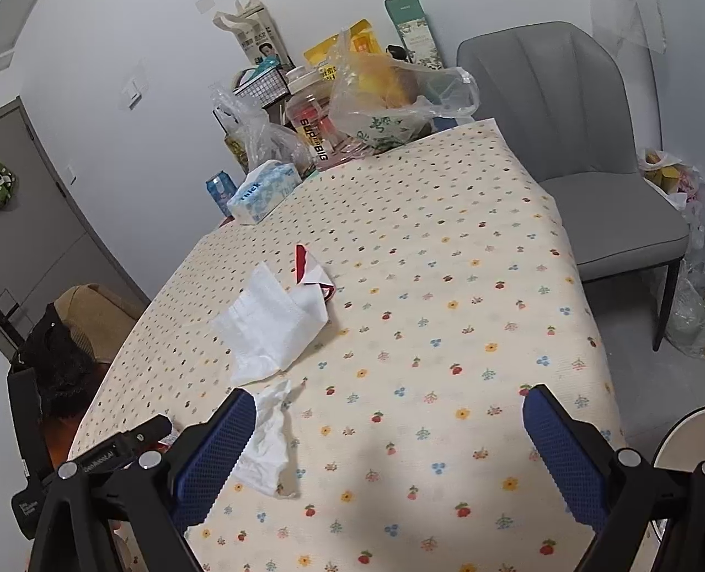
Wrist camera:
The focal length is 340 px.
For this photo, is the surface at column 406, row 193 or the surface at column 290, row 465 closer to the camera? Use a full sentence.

Measured from the camera, the closer of the surface at column 406, row 193 and the surface at column 290, row 465 is the surface at column 290, row 465.

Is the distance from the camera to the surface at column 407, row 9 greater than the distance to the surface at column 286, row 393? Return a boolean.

true

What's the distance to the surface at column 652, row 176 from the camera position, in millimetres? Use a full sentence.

From the viewpoint of this photo, the surface at column 652, row 176 is 721 mm away.

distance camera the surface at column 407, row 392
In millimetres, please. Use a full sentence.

From the look of it, the surface at column 407, row 392 is 202 mm from the camera.

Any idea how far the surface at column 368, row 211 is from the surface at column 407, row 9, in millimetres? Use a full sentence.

Measured point to point, the surface at column 368, row 211 and the surface at column 407, row 9 are 717 mm apart.

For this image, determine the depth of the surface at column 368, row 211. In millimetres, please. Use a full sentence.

The surface at column 368, row 211 has a depth from the camera of 433 mm.

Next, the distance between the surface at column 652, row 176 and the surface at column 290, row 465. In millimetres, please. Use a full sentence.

A string stretched from the surface at column 652, row 176 to the surface at column 290, row 465 would measure 1218 mm.

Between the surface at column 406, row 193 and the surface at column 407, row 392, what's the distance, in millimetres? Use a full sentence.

distance from the surface at column 406, row 193 to the surface at column 407, row 392 is roughly 292 mm

